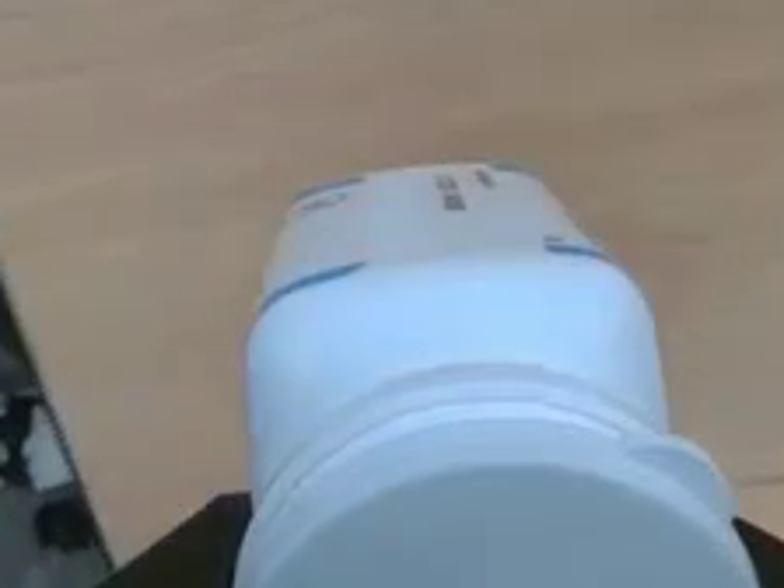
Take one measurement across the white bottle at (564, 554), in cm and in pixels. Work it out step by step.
Real size ~ 3.4 cm
Endpoints: (255, 531), (750, 569)
Size in the image = sqrt((750 - 255)**2 + (569 - 531)**2) = 496 px
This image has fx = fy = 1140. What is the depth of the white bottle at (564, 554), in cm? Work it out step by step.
Depth = focal length * real size / size in the image = 1140 * 3.4 / 496 = 7.8 cm
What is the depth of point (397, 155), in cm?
17.0
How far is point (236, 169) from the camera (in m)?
0.177
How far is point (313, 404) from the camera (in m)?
0.095
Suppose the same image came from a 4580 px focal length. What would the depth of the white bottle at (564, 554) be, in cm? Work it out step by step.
Depth = focal length * real size / size in the image = 4580 * 3.4 / 496 = 31.4 cm
